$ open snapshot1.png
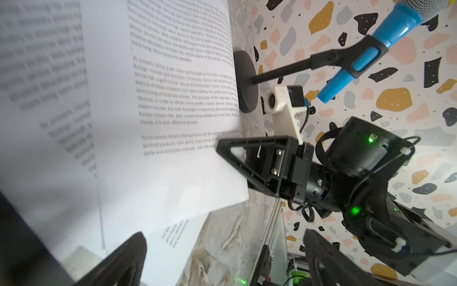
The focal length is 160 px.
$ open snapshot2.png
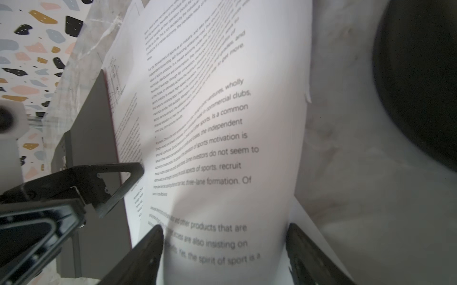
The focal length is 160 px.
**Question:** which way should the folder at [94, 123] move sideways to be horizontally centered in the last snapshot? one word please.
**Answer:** Right.

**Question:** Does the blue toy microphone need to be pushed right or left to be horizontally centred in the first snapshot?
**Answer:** Left.

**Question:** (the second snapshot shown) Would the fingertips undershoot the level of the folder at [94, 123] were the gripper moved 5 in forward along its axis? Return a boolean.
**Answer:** True

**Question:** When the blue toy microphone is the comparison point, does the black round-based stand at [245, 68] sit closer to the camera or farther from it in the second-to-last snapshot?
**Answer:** Farther.

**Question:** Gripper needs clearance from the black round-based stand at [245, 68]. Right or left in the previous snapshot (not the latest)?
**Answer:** Left.

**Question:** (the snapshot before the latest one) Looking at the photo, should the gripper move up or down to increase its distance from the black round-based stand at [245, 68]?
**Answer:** Down.

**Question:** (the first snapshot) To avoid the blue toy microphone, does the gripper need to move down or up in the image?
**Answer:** Down.

